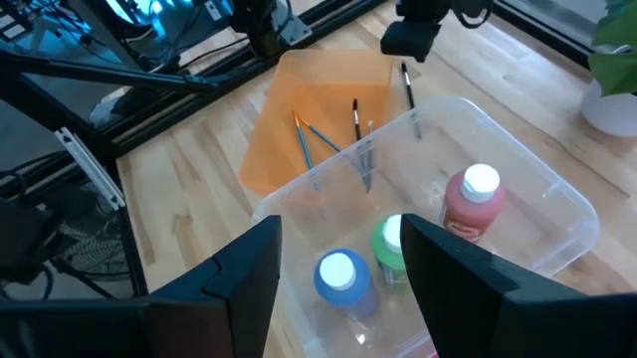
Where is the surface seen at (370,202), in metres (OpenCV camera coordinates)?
(0.075, 0.037, 0.458)

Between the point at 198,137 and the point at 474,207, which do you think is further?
the point at 198,137

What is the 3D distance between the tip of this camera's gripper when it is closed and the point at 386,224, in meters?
0.168

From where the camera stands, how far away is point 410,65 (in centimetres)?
56.2

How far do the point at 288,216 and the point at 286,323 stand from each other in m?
0.152

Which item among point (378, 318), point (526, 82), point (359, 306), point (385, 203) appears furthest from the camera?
point (526, 82)

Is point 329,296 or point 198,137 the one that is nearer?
point 329,296

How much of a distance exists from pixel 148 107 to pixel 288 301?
1.712ft

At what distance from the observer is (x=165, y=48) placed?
6.861 ft

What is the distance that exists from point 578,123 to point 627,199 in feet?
0.385

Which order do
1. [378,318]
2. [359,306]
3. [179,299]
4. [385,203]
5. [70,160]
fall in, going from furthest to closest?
[70,160]
[385,203]
[378,318]
[359,306]
[179,299]

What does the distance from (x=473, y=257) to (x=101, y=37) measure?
1.697 meters

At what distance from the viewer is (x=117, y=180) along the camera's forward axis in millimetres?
581

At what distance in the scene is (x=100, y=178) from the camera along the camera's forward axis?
0.539m

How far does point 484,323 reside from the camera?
0.208 feet

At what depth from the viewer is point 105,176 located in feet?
1.790

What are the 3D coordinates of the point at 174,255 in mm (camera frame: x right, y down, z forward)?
(-215, 119, 485)

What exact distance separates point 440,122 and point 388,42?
0.131 m

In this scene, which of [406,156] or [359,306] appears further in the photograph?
[406,156]

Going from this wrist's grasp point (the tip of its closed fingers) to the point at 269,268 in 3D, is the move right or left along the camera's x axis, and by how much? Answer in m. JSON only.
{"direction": "left", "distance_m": 0.023}

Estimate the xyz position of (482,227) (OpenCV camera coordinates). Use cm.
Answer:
(15.5, 4.8, 30.3)

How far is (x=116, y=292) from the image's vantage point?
1339mm

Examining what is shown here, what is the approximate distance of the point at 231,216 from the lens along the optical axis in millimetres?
496

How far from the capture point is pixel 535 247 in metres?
0.385

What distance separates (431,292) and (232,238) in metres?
0.427

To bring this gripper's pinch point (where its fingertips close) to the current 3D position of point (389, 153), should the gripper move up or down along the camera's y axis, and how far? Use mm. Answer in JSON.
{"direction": "up", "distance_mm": 45}

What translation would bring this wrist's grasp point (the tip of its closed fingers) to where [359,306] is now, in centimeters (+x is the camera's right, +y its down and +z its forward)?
(3.0, 10.6, 19.8)
